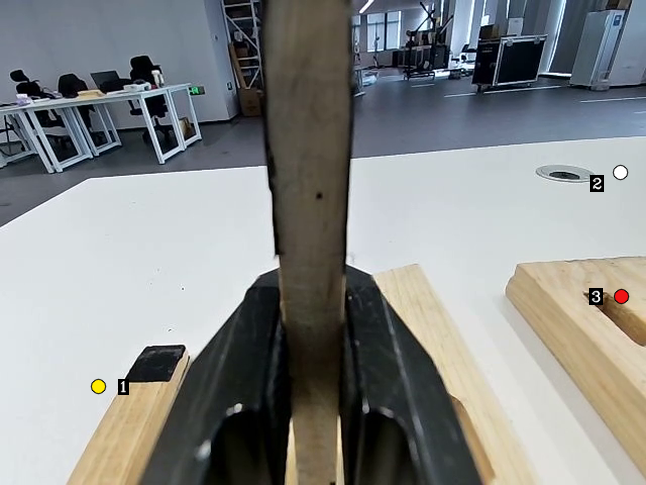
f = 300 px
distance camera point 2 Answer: 35.5 cm
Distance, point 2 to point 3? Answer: 30.7 cm
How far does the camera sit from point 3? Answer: 15.3 cm
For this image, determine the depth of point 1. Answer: 16.9 cm
